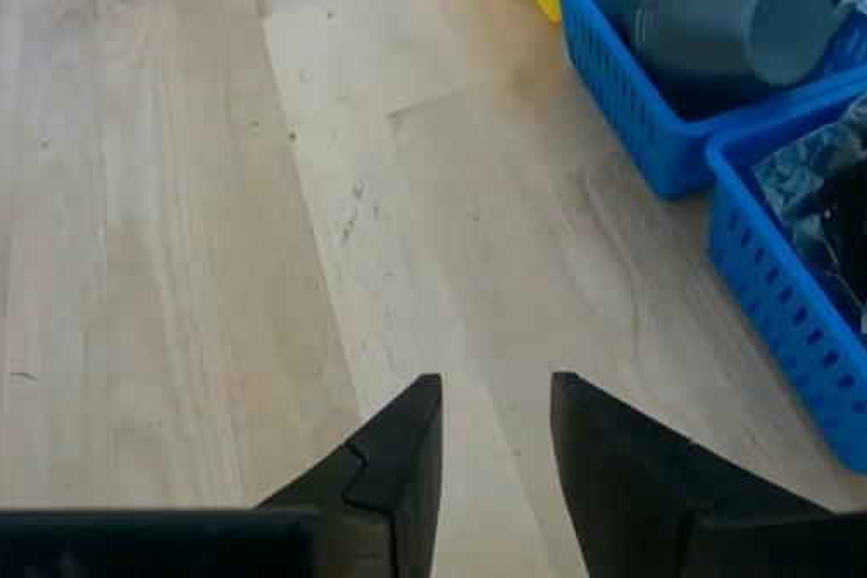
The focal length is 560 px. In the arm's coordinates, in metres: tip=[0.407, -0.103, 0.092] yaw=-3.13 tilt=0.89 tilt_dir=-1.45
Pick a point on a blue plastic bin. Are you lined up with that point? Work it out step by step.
Blue plastic bin: pixel (666, 140)
Going straight down, the gripper lands at: (507, 488)
Gap right in the picture ~ 0.059 m
Gap up in the picture ~ 0.097 m
Picture right, in the arm's axes = (cos(yaw), sin(yaw)) = (cos(-3.13), sin(-3.13)) = (-1.000, -0.012)
Picture up, in the arm's axes = (-sin(yaw), cos(yaw)) = (0.012, -1.000)
Move = gap right * picture right + gap up * picture up = 0.059 * (-1.000, -0.012) + 0.097 * (0.012, -1.000) = (-0.058, -0.098) m
New position = tip + move = (0.407, -0.103) + (-0.058, -0.098) = (0.349, -0.201) m
Length of the move = sqrt((-0.058)**2 + (-0.098)**2) = 0.114 m
Lined up (within 0.02 m)? 0.114 >= 0.02, so no
